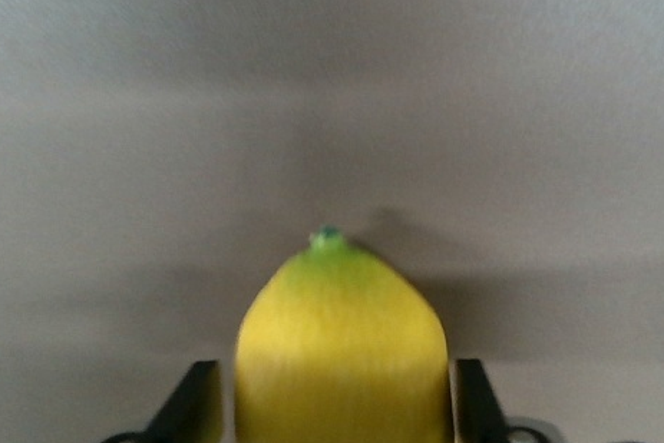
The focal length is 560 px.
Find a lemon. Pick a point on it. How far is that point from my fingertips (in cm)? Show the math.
Where the fingertips would meet: pixel (338, 379), depth ≈ 16.4 cm
Lemon: pixel (344, 429), depth ≈ 12.2 cm
Forward = object depth - fingertip depth = 12.2 - 16.4 = -4.2 cm
Right of the fingertips ≈ 0.4 cm
Down from the fingertips ≈ -0.4 cm
Total distance = sqrt(forward^2 + right^2 + down^2) = sqrt((-4.2)^2 + 0.4^2 + (-0.4)^2) = 4.2 cm
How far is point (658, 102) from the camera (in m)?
0.14
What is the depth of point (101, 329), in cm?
17.9
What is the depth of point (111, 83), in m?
0.15
